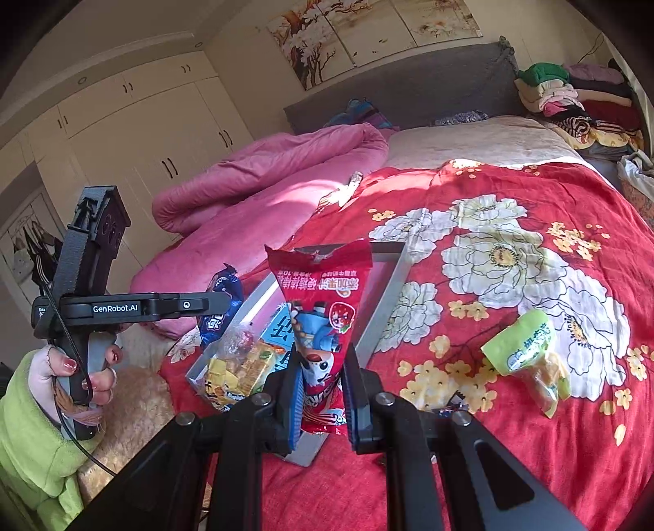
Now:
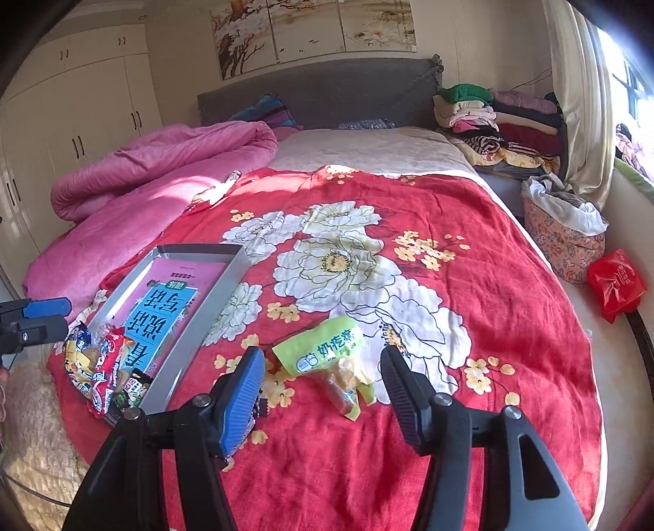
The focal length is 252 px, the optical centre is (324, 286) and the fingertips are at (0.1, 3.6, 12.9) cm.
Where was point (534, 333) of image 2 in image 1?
out of view
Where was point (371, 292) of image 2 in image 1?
[550, 285]
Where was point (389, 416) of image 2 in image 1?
[579, 410]
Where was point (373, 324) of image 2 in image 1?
[559, 317]
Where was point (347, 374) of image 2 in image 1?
[553, 368]
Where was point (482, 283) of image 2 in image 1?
[629, 271]
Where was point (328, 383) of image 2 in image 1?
[533, 380]
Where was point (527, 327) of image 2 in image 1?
out of view
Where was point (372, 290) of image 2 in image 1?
[549, 283]
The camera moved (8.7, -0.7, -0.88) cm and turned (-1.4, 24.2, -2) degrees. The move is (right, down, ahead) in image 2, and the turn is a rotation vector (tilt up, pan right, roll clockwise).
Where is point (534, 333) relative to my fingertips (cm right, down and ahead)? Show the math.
In image 1: out of view, so can't triangulate
Estimated depth ≈ 19.2 cm
Right of the camera ≈ 22.1 cm
Down from the camera ≈ 5.0 cm
From the fingertips = (right, down, depth) − fingertips = (22.1, 5.0, 19.2) − (0.1, 3.6, 12.9) = (22.0, 1.4, 6.3) cm
Between the fingers? no
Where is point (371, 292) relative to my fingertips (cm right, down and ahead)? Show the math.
In image 1: (550, 285)
Lens distortion: too large to triangulate
Estimated depth ≈ 26.6 cm
Right of the camera ≈ 5.1 cm
Down from the camera ≈ 0.7 cm
From the fingertips = (right, down, depth) − fingertips = (5.1, 0.7, 26.6) − (0.1, 3.6, 12.9) = (5.0, -2.9, 13.7) cm
Between the fingers? no
